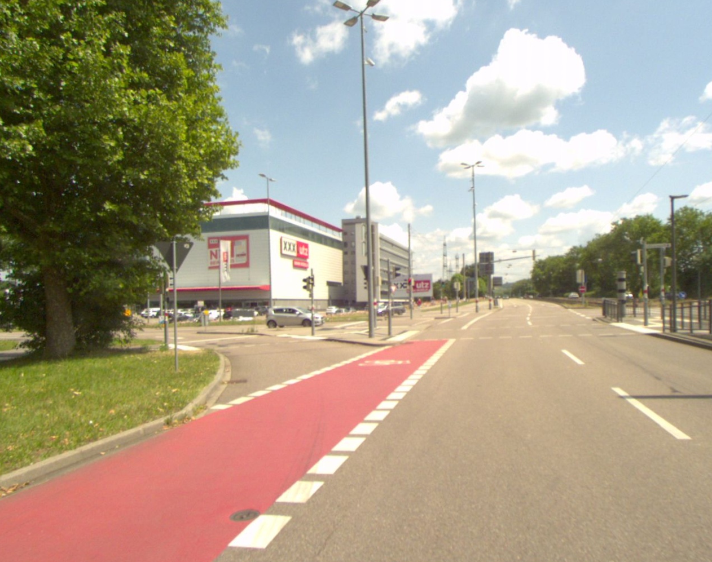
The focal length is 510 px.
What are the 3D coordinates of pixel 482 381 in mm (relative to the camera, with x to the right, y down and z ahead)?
(2491, 1974, 9856)

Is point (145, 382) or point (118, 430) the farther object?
point (145, 382)

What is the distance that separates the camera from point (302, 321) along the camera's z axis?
114 feet

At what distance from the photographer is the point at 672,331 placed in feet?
53.9

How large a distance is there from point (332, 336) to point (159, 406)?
1771 centimetres

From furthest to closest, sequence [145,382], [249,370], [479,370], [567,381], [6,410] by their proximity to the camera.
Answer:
[249,370] > [479,370] > [145,382] > [567,381] > [6,410]

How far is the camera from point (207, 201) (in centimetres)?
1727

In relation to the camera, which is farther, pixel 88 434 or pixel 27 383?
pixel 27 383

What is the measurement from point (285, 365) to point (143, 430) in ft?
26.0

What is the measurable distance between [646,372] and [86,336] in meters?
15.9

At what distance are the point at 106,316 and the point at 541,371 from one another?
13.3 m

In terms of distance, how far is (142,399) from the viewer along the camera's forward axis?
8.74 m

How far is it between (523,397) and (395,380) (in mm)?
3084

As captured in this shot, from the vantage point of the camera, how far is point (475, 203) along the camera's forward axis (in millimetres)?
49525

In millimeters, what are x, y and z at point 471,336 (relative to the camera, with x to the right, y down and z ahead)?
(4806, 2307, 20911)

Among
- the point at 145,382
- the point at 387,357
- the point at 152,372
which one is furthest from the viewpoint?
the point at 387,357

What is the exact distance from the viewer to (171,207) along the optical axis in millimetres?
16006

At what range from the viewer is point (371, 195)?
21379 mm

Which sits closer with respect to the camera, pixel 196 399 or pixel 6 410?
pixel 6 410

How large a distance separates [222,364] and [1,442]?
8.48 meters

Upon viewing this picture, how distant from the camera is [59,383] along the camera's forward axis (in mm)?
10538

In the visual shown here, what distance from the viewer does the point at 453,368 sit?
1190cm

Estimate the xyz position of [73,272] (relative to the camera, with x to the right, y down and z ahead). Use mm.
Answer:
(-9313, -243, 17497)
